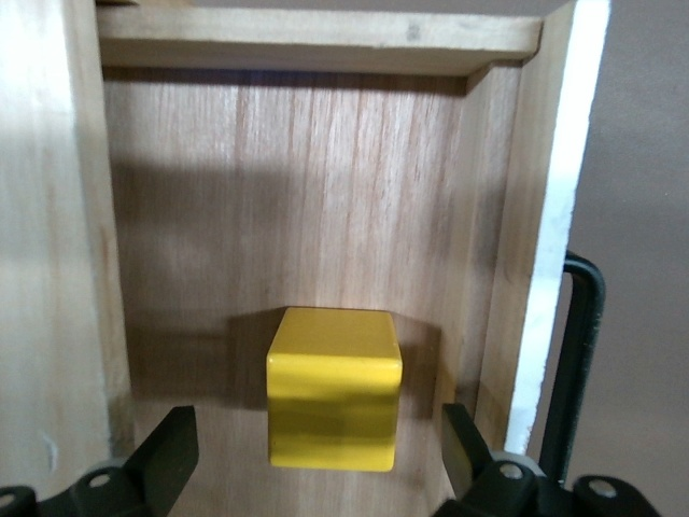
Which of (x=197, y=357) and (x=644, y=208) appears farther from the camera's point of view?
(x=644, y=208)

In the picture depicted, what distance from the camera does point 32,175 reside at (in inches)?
4.24

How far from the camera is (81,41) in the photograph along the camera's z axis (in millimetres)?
104

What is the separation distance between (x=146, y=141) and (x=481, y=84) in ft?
0.425

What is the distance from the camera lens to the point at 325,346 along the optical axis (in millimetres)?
148

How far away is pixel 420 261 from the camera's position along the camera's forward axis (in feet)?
0.573

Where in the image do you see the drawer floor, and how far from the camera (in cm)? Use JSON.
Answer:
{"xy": [301, 193], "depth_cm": 17.0}

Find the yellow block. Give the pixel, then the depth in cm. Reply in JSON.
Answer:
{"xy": [335, 388], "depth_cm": 14.1}

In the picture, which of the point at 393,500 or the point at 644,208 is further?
the point at 644,208

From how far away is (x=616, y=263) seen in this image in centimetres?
31.0

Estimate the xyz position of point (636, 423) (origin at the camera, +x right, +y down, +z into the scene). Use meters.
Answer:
(0.242, 0.137, 0.344)

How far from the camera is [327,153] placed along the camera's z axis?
0.165 m

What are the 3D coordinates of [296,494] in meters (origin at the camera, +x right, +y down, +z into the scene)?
(-0.025, 0.118, 0.208)

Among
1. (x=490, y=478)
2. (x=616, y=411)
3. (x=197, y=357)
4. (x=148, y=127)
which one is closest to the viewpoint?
(x=490, y=478)

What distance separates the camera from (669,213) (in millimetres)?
298

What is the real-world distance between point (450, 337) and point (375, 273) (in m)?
0.040

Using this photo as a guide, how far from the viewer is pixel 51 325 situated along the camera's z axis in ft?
0.388

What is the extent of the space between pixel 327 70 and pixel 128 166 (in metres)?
0.090

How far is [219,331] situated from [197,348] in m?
0.014
